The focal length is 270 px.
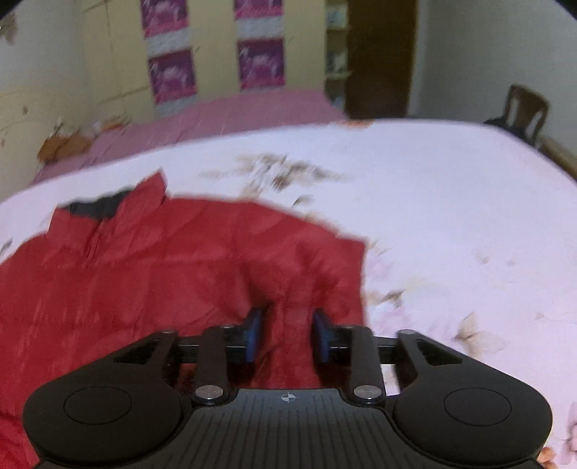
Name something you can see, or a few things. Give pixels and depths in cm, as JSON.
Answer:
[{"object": "red fabric", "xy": [290, 325], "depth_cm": 14.9}]

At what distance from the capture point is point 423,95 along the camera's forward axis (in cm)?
242.1

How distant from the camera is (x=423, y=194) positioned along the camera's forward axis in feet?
1.00

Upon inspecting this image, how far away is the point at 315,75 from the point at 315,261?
228.6cm

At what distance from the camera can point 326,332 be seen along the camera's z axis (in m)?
0.10

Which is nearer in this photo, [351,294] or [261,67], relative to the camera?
[351,294]

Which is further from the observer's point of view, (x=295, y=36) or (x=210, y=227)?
(x=295, y=36)

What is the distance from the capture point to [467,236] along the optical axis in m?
0.25

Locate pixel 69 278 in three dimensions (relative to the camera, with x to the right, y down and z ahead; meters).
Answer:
(-0.218, 0.029, 0.204)

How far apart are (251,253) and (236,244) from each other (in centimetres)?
2.1

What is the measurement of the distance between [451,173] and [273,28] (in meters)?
2.09

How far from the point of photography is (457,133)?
47.9 centimetres

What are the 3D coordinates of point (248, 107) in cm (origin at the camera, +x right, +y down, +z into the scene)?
(-22.6, -82.6, 141.0)

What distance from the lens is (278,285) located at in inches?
7.54

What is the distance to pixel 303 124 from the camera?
3.754 feet

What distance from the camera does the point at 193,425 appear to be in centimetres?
4.6

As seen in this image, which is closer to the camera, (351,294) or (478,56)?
(351,294)

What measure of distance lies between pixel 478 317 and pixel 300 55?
91.08 inches
